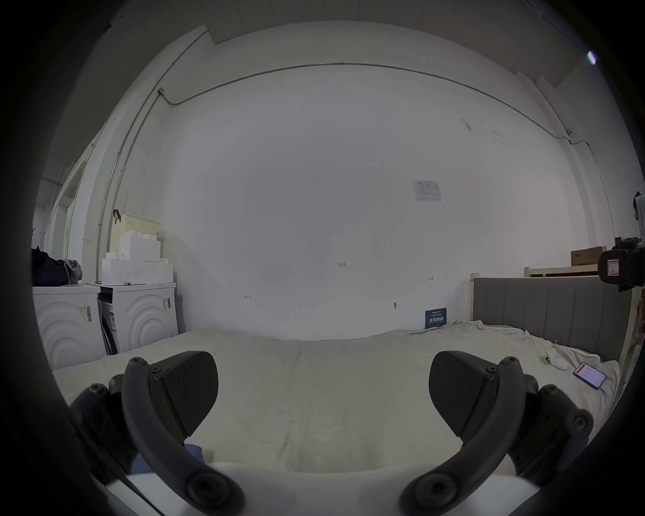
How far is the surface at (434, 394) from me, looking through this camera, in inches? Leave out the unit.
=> 2.7
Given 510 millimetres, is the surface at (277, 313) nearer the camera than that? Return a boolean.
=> false
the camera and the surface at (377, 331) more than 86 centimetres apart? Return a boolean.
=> true
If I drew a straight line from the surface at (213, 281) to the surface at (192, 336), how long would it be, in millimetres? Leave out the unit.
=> 437
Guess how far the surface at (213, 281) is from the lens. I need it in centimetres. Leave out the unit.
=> 125.3
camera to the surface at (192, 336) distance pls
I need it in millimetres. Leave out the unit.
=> 974
